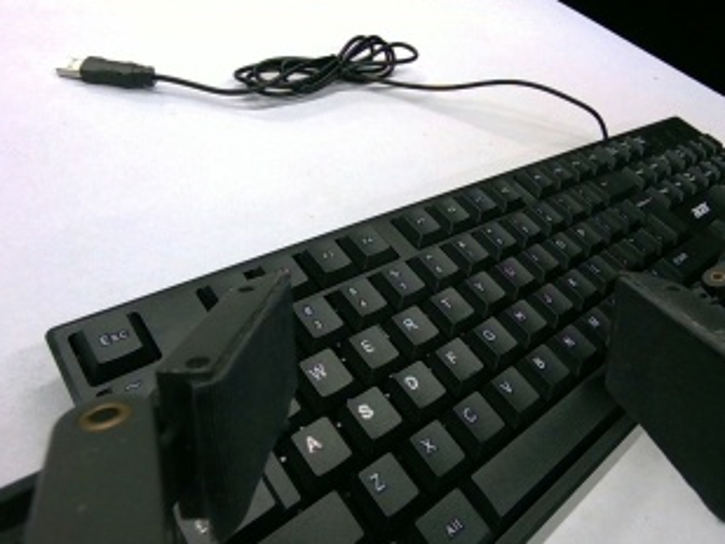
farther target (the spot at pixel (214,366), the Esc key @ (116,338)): the Esc key @ (116,338)
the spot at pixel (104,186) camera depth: 22.9 centimetres
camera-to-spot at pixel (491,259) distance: 21.2 centimetres
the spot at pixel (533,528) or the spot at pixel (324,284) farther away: the spot at pixel (324,284)
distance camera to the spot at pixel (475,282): 19.8 centimetres
